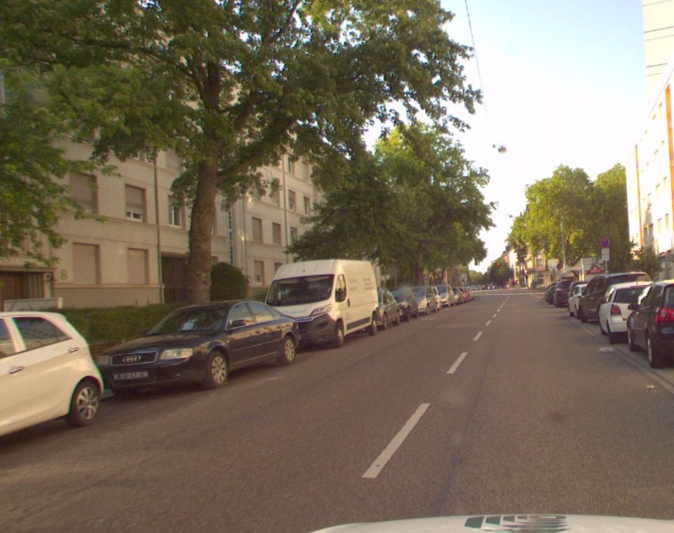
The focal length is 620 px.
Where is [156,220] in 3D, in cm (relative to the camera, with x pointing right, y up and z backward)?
(-850, 229, -3508)

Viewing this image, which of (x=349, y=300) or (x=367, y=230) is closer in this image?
(x=349, y=300)

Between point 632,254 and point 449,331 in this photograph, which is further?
point 632,254

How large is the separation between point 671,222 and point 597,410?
40.2 metres

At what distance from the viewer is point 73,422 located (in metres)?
8.73

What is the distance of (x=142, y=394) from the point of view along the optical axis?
11.1 m

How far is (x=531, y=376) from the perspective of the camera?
30.8 ft

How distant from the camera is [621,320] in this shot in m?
13.4

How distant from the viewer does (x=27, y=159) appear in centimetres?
1439

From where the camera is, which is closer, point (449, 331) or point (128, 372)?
point (128, 372)

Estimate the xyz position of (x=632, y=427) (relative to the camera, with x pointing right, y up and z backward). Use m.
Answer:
(2.94, -1.61, -5.67)

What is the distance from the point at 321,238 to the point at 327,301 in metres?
23.2

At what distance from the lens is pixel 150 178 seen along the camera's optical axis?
3490cm

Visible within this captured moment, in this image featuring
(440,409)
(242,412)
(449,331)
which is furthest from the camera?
(449,331)

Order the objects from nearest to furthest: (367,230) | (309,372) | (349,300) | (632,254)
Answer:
1. (309,372)
2. (349,300)
3. (367,230)
4. (632,254)

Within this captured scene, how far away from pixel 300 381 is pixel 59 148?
6.82 meters

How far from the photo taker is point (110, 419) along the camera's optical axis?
8750mm

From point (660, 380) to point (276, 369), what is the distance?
7332mm

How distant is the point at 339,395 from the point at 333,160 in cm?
1667

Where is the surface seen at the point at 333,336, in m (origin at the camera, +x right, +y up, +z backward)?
(0.06, -1.79, -16.62)

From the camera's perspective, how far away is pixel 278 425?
6973 millimetres

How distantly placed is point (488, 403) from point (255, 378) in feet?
16.6

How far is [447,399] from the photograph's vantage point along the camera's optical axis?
25.7 feet
